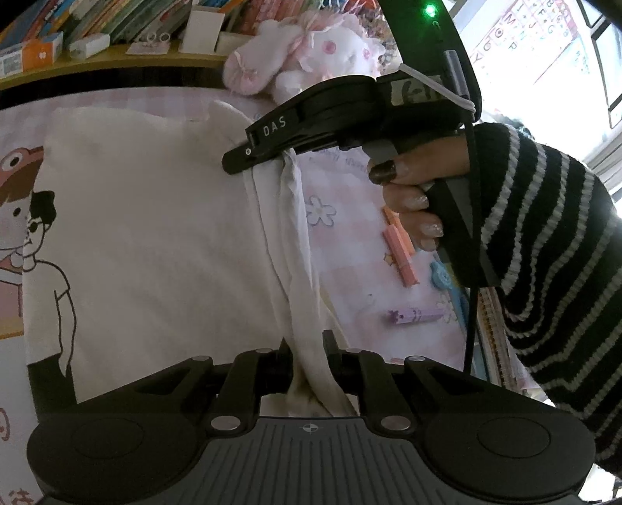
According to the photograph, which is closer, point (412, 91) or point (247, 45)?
point (412, 91)

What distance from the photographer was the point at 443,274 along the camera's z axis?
1.095 feet

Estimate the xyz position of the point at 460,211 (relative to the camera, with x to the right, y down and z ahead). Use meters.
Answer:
(0.083, -0.032, 0.145)

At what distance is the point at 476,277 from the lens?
0.514ft

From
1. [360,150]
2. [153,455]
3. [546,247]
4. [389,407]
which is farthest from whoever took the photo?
[360,150]

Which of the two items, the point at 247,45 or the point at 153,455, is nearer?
the point at 153,455

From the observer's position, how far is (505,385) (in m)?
0.262

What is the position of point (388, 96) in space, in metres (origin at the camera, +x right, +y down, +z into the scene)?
(0.037, -0.082, 0.118)

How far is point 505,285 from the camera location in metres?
0.143

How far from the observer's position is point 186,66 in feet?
1.093

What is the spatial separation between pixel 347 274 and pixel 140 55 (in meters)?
0.414

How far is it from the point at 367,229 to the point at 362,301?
0.309ft

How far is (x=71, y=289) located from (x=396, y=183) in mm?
230

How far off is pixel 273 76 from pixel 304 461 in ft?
1.377

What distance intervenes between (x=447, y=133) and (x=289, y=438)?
0.152m

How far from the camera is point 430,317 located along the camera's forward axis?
293 millimetres

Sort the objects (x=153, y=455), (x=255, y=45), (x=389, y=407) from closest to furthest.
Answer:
(x=153, y=455), (x=389, y=407), (x=255, y=45)

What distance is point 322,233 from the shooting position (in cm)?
29.4

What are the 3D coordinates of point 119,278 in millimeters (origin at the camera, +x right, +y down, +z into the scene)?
(-132, 7, 170)

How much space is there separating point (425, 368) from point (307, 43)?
1.257 feet

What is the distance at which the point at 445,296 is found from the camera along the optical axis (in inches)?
12.96

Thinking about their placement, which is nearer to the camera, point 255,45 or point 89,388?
point 89,388

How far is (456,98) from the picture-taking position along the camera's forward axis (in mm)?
96
